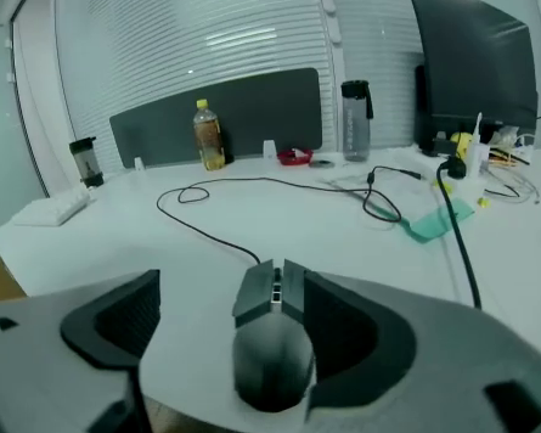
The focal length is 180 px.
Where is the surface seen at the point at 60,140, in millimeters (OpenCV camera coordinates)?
(-2209, -723, 1030)

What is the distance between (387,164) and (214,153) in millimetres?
470

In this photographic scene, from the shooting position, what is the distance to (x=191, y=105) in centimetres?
48.1

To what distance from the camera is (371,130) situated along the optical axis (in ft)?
1.722

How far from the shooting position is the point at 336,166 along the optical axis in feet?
1.510

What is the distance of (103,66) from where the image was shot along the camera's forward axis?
39.5cm

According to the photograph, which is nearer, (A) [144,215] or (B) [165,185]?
(A) [144,215]

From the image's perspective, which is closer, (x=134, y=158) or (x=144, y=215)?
(x=144, y=215)

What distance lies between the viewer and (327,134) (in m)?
0.538

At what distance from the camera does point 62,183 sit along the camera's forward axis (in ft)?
3.725

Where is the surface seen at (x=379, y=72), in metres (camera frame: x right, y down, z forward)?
(0.356, -0.405, 0.427)

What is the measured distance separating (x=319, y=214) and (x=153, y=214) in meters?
0.306

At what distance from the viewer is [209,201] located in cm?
35.3

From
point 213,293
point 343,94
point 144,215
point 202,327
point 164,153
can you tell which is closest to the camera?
point 202,327

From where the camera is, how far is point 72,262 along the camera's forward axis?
0.191 meters

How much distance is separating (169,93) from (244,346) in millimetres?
714

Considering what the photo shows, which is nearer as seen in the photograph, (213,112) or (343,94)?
(343,94)

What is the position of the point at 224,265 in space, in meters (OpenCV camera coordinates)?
(-0.053, 0.059, 0.212)

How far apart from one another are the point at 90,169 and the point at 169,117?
1.253ft

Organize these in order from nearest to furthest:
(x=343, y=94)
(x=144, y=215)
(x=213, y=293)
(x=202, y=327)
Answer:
(x=202, y=327) → (x=213, y=293) → (x=144, y=215) → (x=343, y=94)

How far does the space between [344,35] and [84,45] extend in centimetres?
108.7

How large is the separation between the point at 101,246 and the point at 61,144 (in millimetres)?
2229

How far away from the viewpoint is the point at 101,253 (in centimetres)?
21.6
